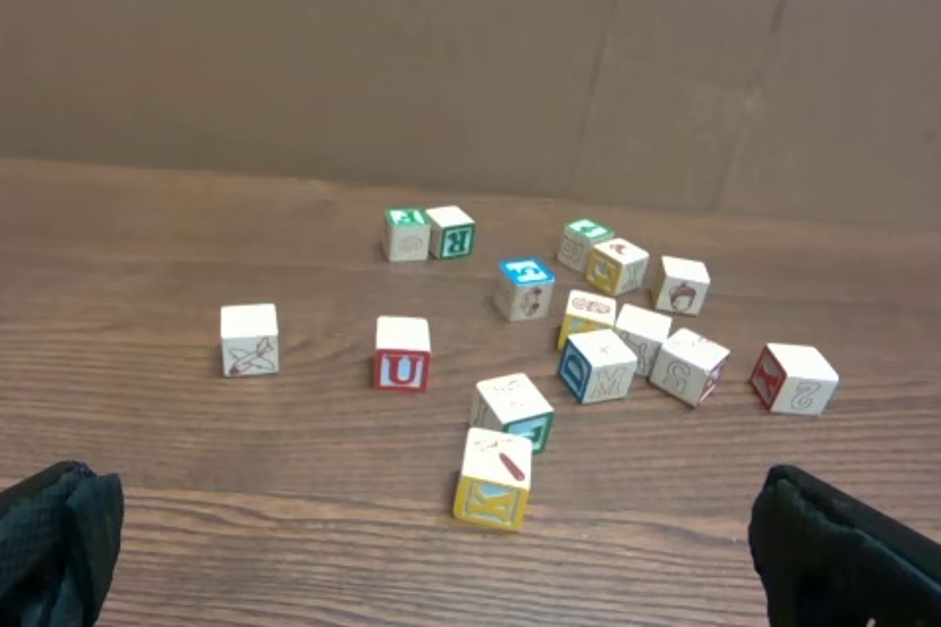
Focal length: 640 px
Sideways distance, fingertips to the smooth wooden cube seen at (x=247, y=320)? Reply in plain English.
Approximately 0.092 m left.
Sideways distance, fingertips to the yellow-sided cube seen at (x=590, y=308)? Reply in plain English.
Approximately 0.108 m right.
Sideways distance, fingertips to the lettered cube seen at (x=494, y=487)? Reply in plain English.
Approximately 0.034 m right.
Sideways distance, fingertips to the blue-faced cube seen at (x=511, y=409)? Reply in plain English.
Approximately 0.048 m right.
How far ahead of the fingertips, along the gripper's axis, is the yellow-sided cube seen at (x=590, y=308)? Reply in plain English.
I'd say 0.274 m.
